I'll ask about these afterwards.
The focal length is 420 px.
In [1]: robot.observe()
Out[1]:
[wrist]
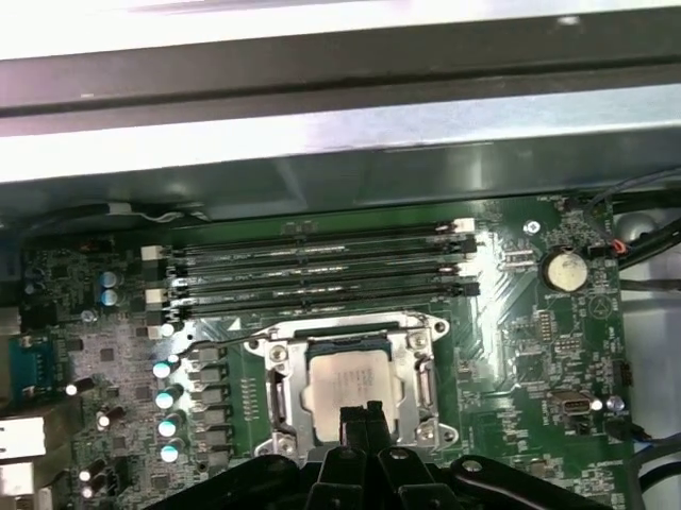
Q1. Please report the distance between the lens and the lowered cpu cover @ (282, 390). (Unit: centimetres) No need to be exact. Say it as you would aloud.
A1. Twenty-one centimetres

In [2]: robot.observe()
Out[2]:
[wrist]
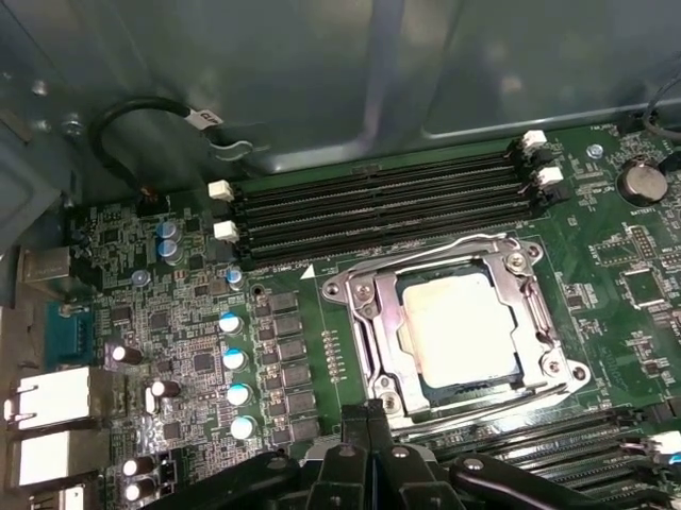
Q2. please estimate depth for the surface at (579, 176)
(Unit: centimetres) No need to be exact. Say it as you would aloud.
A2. Twenty-one centimetres

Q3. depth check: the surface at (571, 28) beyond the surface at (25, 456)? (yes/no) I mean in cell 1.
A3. No

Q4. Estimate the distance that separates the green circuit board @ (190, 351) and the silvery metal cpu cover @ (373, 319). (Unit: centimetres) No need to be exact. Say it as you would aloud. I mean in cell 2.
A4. Eight centimetres

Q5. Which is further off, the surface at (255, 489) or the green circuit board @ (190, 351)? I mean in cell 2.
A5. The green circuit board @ (190, 351)

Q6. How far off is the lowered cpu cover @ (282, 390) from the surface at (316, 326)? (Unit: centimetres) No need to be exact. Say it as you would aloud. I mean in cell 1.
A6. Four centimetres

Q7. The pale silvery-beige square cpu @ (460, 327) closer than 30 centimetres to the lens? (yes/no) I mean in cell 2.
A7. Yes

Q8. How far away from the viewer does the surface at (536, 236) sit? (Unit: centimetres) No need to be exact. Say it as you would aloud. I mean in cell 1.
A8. Twenty-two centimetres

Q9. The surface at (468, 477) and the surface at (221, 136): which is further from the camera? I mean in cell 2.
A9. The surface at (221, 136)

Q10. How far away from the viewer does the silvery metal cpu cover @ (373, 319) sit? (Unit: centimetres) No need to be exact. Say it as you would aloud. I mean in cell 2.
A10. Eighteen centimetres

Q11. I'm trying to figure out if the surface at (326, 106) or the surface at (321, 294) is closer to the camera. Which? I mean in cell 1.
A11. The surface at (326, 106)

